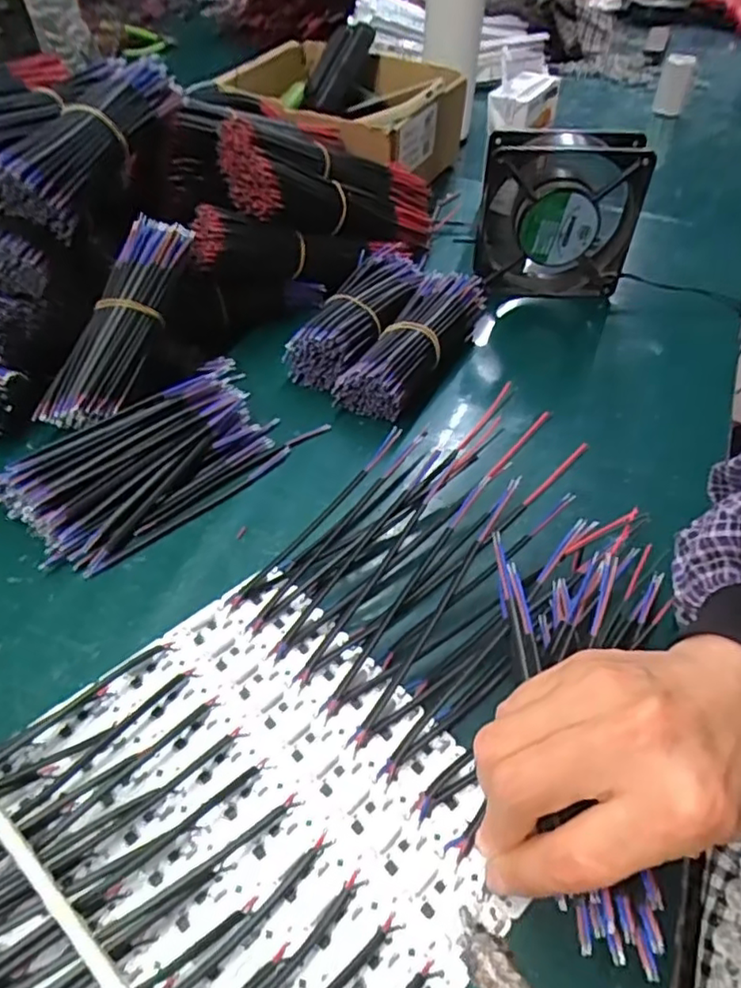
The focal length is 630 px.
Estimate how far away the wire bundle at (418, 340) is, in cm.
47.1
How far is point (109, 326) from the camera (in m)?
0.402
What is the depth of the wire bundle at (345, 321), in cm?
49.8
